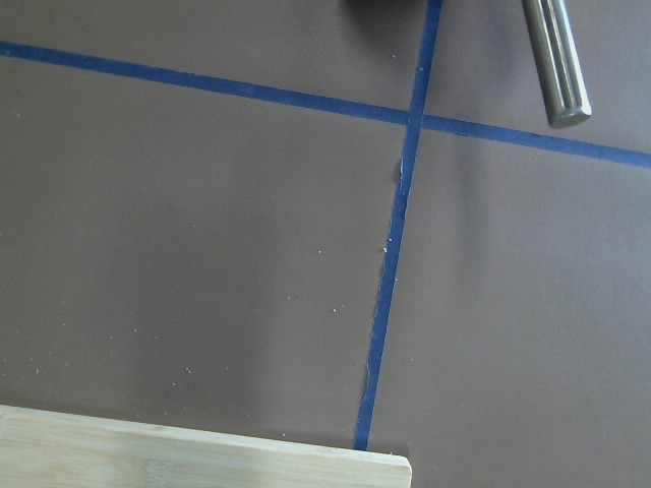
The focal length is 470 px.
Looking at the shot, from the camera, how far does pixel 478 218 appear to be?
340 millimetres

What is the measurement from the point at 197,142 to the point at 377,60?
5.56 inches

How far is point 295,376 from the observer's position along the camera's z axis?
0.34 meters

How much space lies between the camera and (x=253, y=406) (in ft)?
1.10

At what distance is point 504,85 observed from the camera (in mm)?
340

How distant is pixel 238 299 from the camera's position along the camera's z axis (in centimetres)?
33.6

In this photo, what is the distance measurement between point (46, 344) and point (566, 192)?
1.272 feet

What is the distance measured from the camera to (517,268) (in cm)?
34.2

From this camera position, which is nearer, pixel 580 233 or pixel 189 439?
pixel 189 439

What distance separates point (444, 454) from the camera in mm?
341

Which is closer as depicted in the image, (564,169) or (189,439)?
(189,439)

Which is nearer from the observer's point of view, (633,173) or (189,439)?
(189,439)

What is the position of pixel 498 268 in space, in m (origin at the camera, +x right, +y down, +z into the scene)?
(0.125, 0.019, 0.341)

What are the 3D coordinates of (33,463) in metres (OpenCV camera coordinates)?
(-0.199, 0.149, 0.316)

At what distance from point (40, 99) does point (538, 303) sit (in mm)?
384

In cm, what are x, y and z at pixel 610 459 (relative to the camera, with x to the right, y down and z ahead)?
(20.9, 16.0, 34.5)

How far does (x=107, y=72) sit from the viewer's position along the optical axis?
331 mm

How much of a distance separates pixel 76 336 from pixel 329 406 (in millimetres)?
186

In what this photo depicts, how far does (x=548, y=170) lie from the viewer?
1.120 ft

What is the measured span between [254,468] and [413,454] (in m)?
0.11
